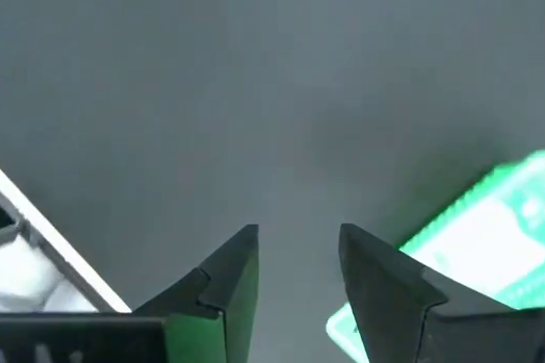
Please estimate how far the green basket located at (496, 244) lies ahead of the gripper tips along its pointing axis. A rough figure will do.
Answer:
about 9 centimetres
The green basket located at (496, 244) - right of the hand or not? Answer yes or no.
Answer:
yes
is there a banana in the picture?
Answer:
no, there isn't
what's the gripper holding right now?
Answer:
it doesn't seem to be holding anything, as the gap between its fingers is empty.
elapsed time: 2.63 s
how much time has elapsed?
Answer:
2.63 seconds have elapsed.
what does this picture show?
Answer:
a dark two-fingered gripper over a plain grey surface, with a bright green object on the right and part of a white-edged object on the left.
